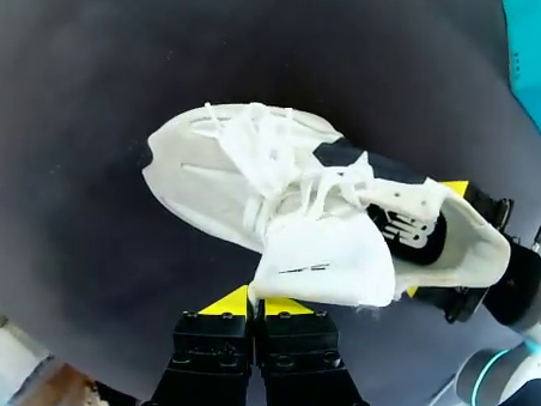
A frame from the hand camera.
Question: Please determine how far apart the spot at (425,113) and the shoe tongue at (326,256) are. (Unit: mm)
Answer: I'd say 210 mm.

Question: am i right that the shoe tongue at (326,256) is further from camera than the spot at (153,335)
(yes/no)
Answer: no

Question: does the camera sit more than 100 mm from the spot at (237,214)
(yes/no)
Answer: yes

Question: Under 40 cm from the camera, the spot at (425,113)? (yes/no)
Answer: yes

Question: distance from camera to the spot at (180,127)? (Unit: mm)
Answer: Around 140 mm.

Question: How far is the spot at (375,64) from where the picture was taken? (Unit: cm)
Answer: Close to 20.2 cm.

